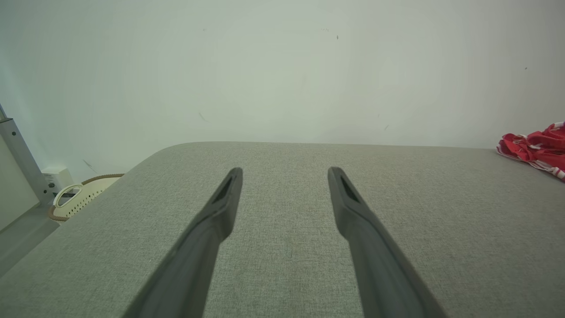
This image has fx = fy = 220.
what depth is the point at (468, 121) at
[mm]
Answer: 615 mm
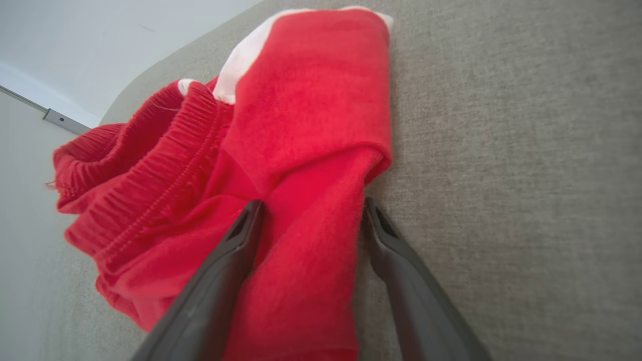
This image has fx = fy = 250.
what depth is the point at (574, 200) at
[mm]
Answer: 73 mm
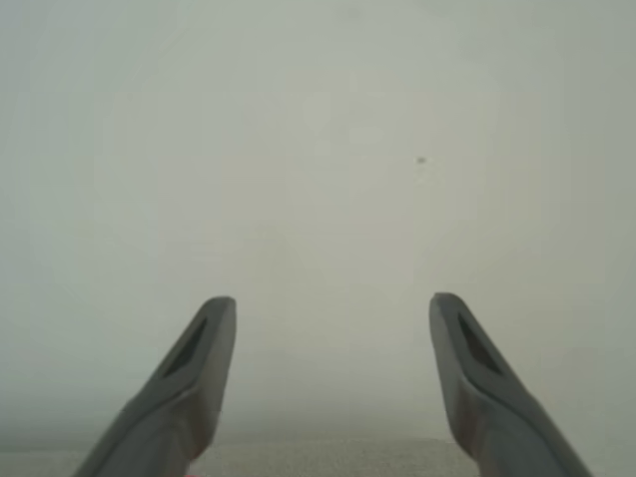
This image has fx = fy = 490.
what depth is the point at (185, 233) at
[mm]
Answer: 434 mm
